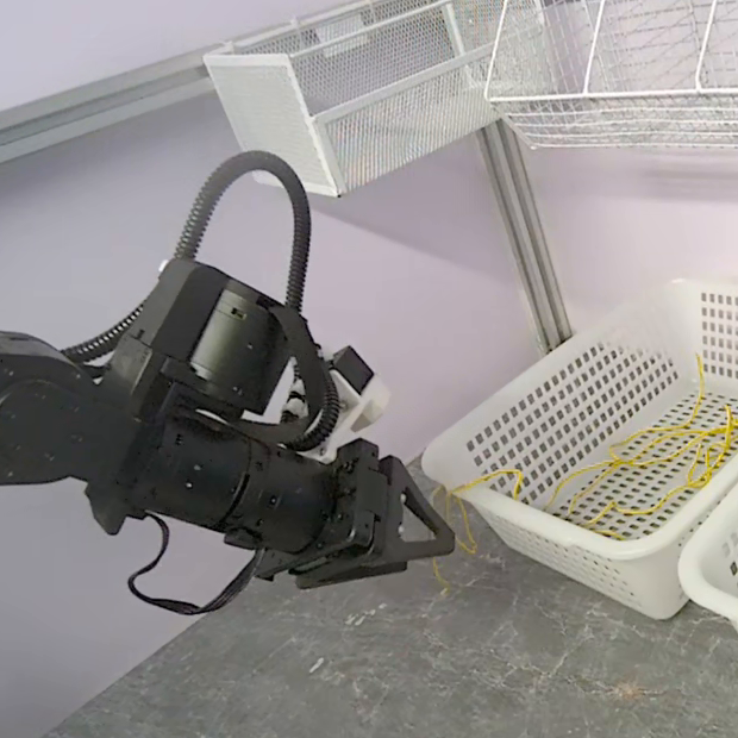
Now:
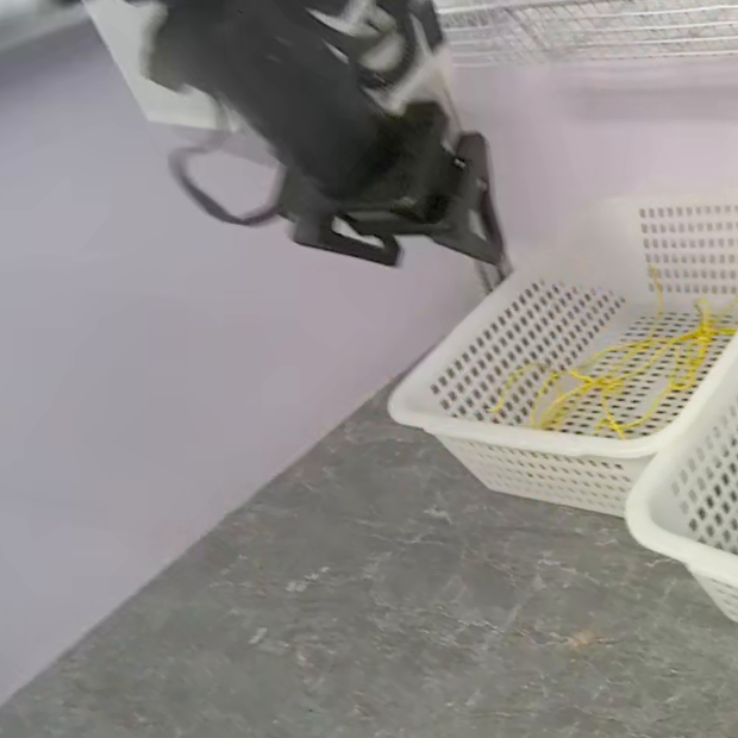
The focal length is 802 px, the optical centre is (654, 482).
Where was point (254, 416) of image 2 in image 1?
hidden
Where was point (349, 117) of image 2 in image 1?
moved
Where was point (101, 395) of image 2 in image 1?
hidden
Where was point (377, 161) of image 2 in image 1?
moved
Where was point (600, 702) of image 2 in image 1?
out of view
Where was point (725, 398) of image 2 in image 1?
out of view
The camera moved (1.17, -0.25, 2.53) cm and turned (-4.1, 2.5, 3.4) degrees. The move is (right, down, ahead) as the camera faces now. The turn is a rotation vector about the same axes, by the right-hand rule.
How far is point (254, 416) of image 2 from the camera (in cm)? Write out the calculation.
In image 1: hidden, so can't triangulate
Depth: about 81.5 cm
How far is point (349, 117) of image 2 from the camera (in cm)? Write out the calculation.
In image 1: it moved, so can't triangulate
Depth: about 41.3 cm
